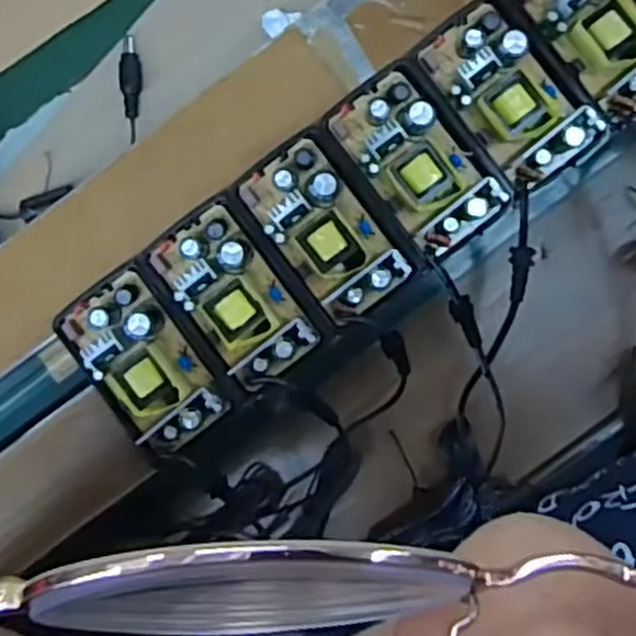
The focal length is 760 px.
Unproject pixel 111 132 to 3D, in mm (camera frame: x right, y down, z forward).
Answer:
(-103, -93, 371)

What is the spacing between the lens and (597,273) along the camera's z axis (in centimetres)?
38.2

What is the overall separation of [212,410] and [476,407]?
0.140m

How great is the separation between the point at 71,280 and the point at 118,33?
0.132 m

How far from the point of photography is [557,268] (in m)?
0.382

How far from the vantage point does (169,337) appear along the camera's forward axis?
341 mm

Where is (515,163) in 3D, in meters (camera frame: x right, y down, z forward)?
(0.085, -0.067, 0.320)

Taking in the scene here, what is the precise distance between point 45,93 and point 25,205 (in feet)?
0.203

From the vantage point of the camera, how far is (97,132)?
37.5cm

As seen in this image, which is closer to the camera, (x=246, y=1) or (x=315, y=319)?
(x=315, y=319)

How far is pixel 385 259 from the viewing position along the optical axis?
1.023 feet

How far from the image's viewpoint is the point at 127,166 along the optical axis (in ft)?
1.093

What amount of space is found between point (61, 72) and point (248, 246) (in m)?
0.150

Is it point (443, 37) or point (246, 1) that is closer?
point (443, 37)

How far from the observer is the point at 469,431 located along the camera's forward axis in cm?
37.9

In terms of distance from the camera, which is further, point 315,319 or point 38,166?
point 38,166

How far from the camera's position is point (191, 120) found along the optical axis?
1.087 ft

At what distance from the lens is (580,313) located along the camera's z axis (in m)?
0.385

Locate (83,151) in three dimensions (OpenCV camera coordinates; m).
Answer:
(-0.118, -0.085, 0.377)

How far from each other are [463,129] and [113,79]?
6.95 inches

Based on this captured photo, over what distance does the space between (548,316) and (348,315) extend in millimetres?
119
